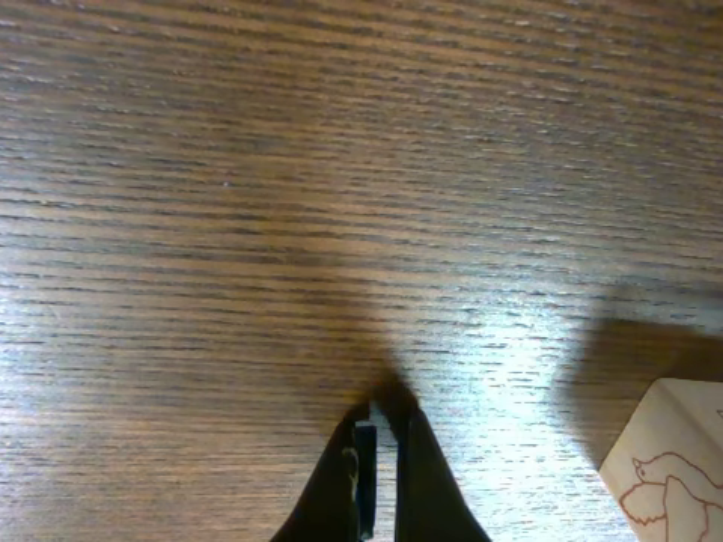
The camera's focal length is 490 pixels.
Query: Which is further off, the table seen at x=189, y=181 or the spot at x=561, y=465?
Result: the spot at x=561, y=465
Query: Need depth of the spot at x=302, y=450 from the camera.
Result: 9.8 centimeters
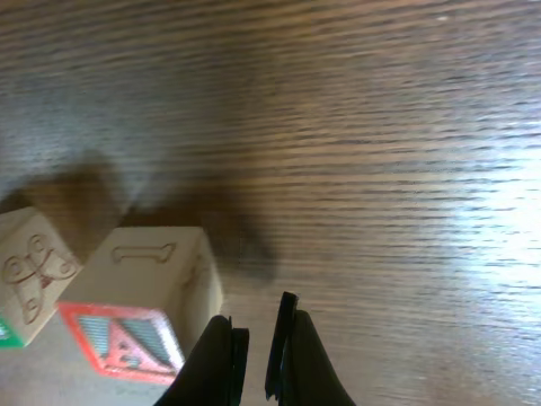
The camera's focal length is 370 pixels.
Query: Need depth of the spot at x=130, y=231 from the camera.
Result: 10.5 centimeters
